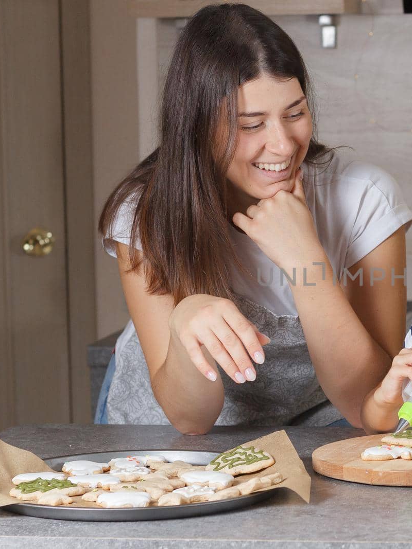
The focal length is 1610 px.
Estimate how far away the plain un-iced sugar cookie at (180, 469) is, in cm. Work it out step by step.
Edge pixels: (152, 471), (204, 466)
Real span ≈ 5.7 cm
Span in the image = √((204 - 152)² + (471 - 466)²) = 52 px
Distance from the camera = focal length × real span / span in the image = 1610 × 5.7 / 52 = 176.5 cm
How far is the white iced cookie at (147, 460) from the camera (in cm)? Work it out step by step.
Edge pixels: (128, 458), (165, 457)
Real span ≈ 4.1 cm
Span in the image = √((165 - 128)² + (458 - 457)²) = 37 px
Distance from the camera = focal length × real span / span in the image = 1610 × 4.1 / 37 = 178.4 cm
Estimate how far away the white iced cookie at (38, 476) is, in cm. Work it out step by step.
Edge pixels: (11, 480), (65, 474)
Real span ≈ 5.6 cm
Span in the image = √((65 - 11)² + (480 - 474)²) = 54 px
Distance from the camera = focal length × real span / span in the image = 1610 × 5.6 / 54 = 167.0 cm
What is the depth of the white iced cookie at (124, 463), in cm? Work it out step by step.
Edge pixels: (108, 465), (143, 461)
Real span ≈ 3.8 cm
Span in the image = √((143 - 108)² + (465 - 461)²) = 35 px
Distance from the camera = focal length × real span / span in the image = 1610 × 3.8 / 35 = 174.8 cm
